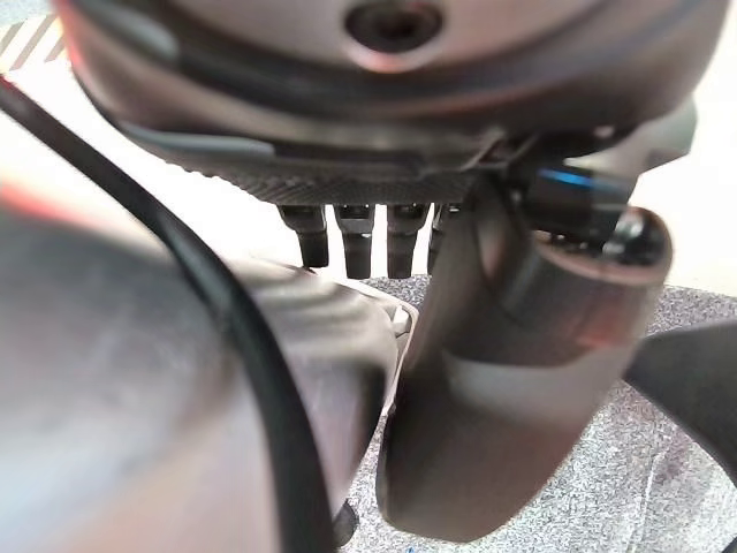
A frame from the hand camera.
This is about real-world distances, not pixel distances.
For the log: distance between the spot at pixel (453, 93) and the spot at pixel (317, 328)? Around 7.0 cm.
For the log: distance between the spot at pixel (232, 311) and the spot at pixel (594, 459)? Around 61.1 cm.
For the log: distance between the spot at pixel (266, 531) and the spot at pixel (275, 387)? Around 2.8 cm.
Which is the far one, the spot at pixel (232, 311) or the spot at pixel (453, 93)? The spot at pixel (232, 311).
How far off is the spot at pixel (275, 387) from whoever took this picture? Around 7.7 cm.
